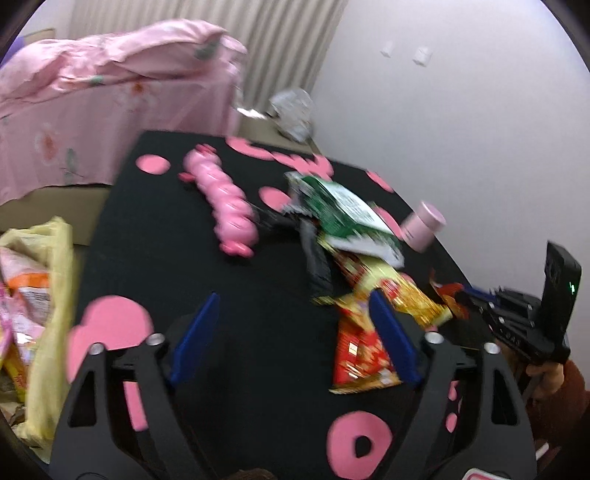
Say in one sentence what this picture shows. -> A black gripper with blue tips reaches over a black and pink table holding a pink toy and some snack packets, with a bed behind it.
Which of these is closer to the viewer: the black table at (236, 295) or the pink caterpillar toy at (225, 207)? Tell me briefly. -> the black table
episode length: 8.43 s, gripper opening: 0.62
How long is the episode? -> The episode is 8.43 s long.
Please give distance of the black table at (236, 295) from the pink caterpillar toy at (225, 207). (Unit: mm) Answer in a sentence. -> I'd say 81 mm.
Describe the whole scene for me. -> A black table decorated with pink shapes stands in a room with a pale wall, and a pink segmented toy, a pink cylinder and colourful snack packets lie on it. A yellow plastic bag full of packets is on the left, and a bed with pink covers is in the background. Black gripper jaws with blue tips are in the foreground, and a hand holds another black device on the right.
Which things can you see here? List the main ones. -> I can see a black table with pink shapes, a pink segmented toy, snack packets, a pink cylinder, a yellow plastic bag, a bed and black grippers with blue tips.
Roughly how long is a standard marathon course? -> A standard marathon course is about 42.2 kilometres long.
